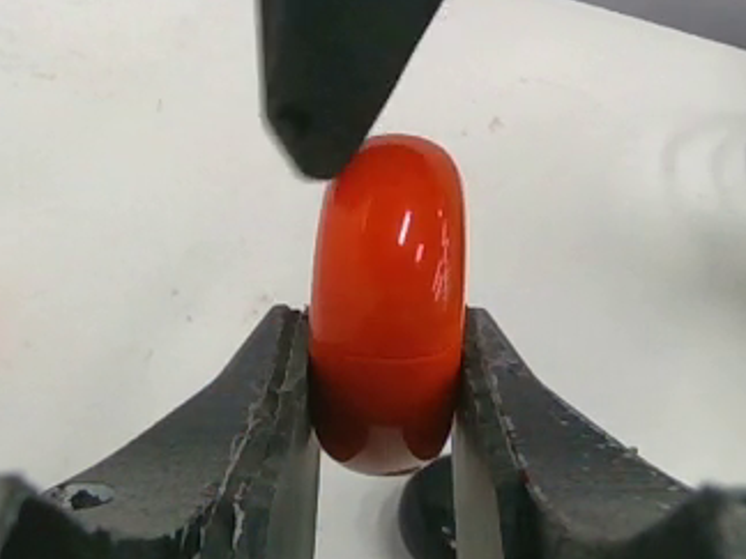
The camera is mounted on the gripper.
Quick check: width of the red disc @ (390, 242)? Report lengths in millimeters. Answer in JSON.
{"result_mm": 20}
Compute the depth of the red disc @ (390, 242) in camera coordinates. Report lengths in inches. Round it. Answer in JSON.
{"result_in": 5}
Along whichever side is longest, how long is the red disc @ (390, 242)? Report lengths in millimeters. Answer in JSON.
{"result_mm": 46}
